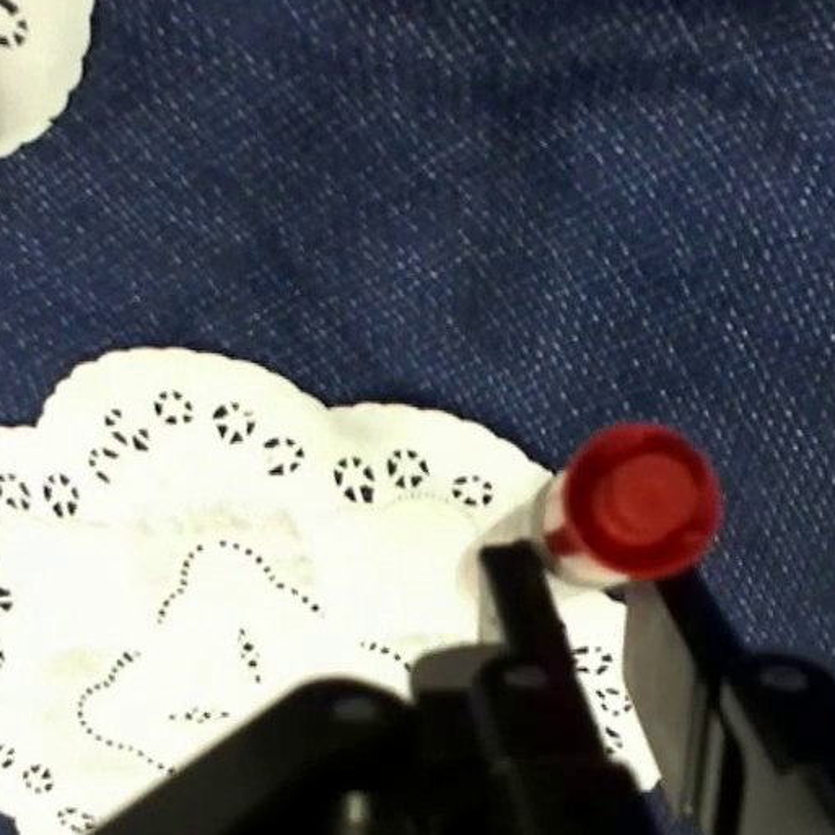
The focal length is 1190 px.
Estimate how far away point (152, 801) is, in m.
0.11
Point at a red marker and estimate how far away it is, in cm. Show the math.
Location: (625, 511)
Endpoints: (613, 427), (637, 578)
Size in the image = sqrt((637 - 613)**2 + (578 - 427)**2) = 153 px
Physical size ~ 1.9 cm
Depth = focal length * physical size / size in the image = 1190 * 1.9 / 153 = 14.8 cm
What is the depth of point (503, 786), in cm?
10.2
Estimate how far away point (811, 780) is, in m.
0.10
